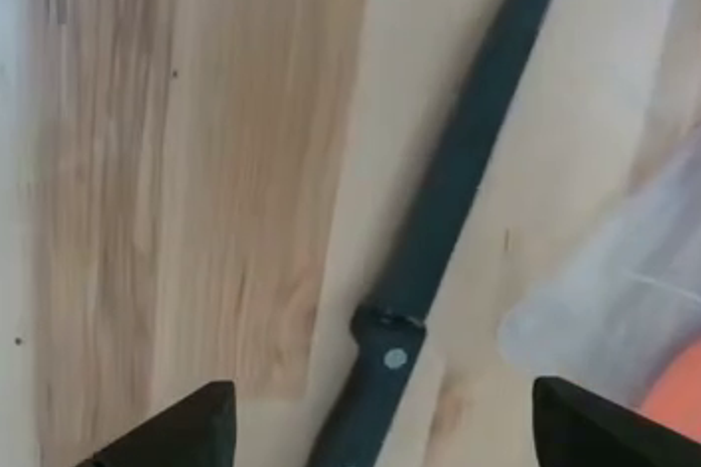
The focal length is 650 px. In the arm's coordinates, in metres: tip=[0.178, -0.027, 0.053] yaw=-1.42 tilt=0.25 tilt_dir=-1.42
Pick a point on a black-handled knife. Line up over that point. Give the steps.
Black-handled knife: at (392, 362)
Spot straight below the gripper: (308, 281)
Error right in the picture ≈ 0.023 m
Error up in the picture ≈ -0.024 m
Picture right, in the arm's axes = (cos(yaw), sin(yaw)) = (cos(-1.42), sin(-1.42)) = (0.150, -0.989)
Picture up, in the arm's axes = (-sin(yaw), cos(yaw)) = (0.989, 0.150)
Move = error right × picture right + error up × picture up = 0.023 × (0.150, -0.989) + (-0.024) × (0.989, 0.150) = (-0.020, -0.026) m
Target = tip + move = (0.178, -0.027) + (-0.020, -0.026) = (0.158, -0.053) m
Length of the move = √((-0.020)² + (-0.026)²) = 0.033 m
Already lined up (within 0.02 m)? 0.033 ≥ 0.02, so no
